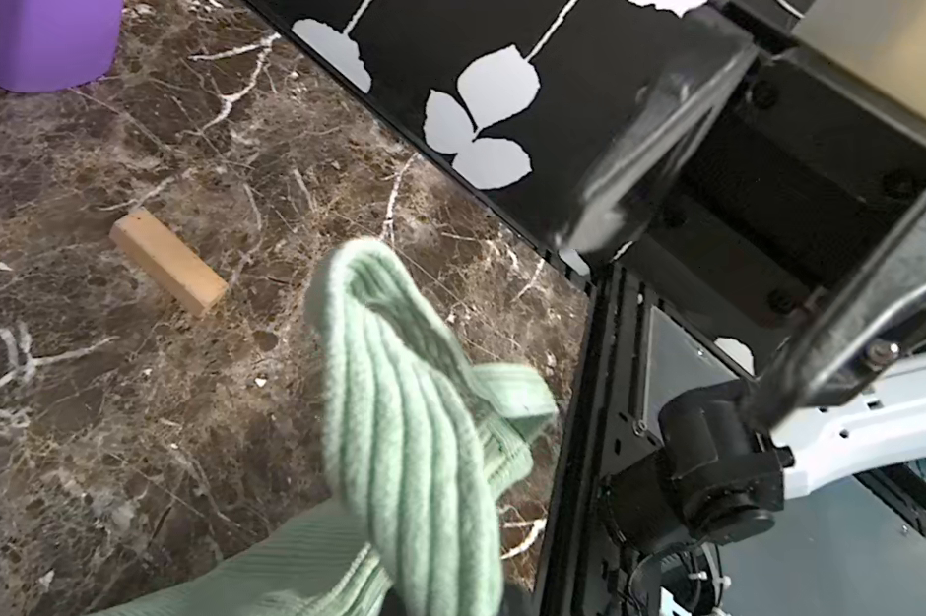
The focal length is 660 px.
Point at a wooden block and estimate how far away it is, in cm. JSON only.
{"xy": [157, 250], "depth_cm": 42.2}
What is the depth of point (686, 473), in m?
0.444
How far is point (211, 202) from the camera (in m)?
0.489
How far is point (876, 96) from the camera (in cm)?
16.9
